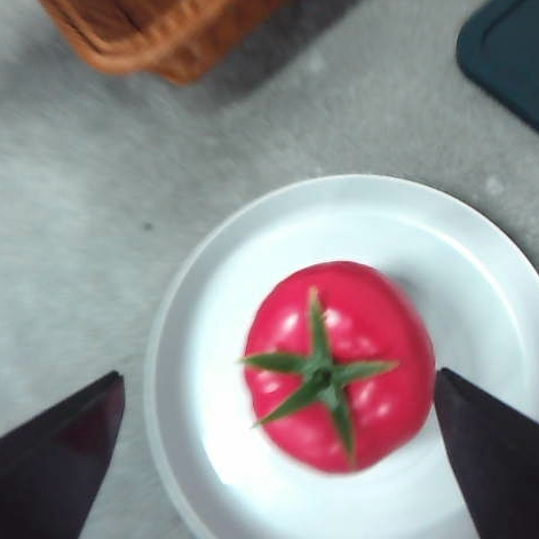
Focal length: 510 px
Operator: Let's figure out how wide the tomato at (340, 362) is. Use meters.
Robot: 0.07 m
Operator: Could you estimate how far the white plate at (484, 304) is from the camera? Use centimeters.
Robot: 23 cm
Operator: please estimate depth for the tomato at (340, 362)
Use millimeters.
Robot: 185 mm
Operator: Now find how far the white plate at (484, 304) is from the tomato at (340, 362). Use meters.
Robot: 0.09 m
